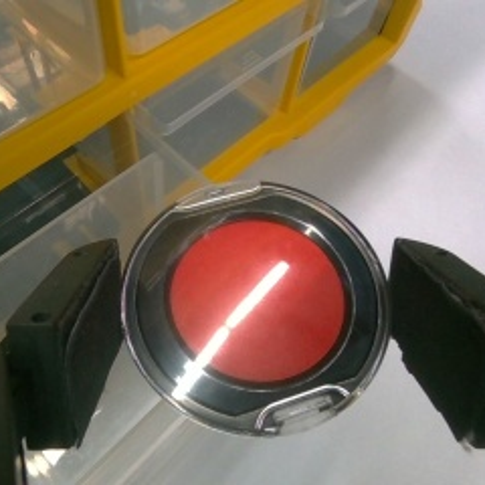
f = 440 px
I'm about to grab the red disc at (257,302). How wide is it (centimeters)? -> 3.5 cm.
